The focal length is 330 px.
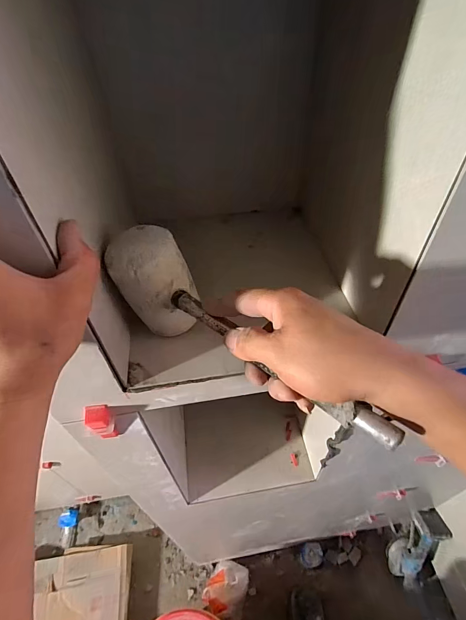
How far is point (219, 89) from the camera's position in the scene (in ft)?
1.493

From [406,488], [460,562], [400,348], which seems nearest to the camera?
[400,348]

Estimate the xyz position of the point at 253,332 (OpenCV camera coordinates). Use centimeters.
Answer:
(1.6, 1.8, 24.3)

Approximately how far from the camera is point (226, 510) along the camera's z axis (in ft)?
4.081

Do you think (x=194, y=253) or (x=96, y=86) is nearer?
(x=96, y=86)

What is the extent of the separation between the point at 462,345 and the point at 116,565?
1334 millimetres

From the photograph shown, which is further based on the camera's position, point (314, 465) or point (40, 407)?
point (314, 465)

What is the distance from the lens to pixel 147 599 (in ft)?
3.742

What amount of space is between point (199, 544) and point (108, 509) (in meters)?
0.420

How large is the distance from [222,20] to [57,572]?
160.2 cm

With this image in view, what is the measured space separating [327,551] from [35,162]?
1510mm

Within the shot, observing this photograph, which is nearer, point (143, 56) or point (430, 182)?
point (430, 182)

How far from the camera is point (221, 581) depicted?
109.4 cm

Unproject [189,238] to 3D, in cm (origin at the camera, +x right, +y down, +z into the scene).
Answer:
(-6.1, -10.0, 50.3)

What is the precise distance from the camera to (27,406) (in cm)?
21.6

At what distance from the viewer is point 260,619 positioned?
1063mm

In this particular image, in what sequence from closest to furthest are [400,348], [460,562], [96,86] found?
[400,348] < [96,86] < [460,562]

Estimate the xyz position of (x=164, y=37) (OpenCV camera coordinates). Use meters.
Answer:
(-0.074, -0.299, 0.412)

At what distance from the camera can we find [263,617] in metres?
1.064

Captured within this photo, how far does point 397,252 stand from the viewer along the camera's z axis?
0.291 m

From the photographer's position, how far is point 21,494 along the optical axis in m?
0.216

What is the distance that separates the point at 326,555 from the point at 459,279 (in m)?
1.225

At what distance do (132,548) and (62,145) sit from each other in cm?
136.5
